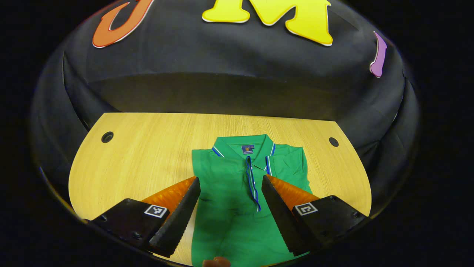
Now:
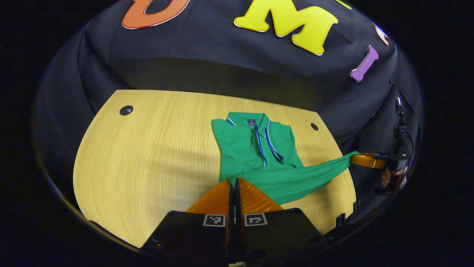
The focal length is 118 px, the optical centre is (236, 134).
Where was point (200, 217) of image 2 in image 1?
on the gripper
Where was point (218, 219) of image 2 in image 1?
on the gripper
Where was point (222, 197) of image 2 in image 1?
on the gripper
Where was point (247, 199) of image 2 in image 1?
on the gripper
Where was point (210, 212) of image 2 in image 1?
on the gripper
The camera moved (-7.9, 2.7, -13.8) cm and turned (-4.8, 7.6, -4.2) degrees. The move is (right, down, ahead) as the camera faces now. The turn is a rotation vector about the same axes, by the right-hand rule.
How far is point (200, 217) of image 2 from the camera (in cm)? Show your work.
In image 1: it moves with the camera, so can't triangulate
Depth ≈ 6.0 cm
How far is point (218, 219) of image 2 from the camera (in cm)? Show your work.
In image 1: it moves with the camera, so can't triangulate
Depth ≈ 6.0 cm
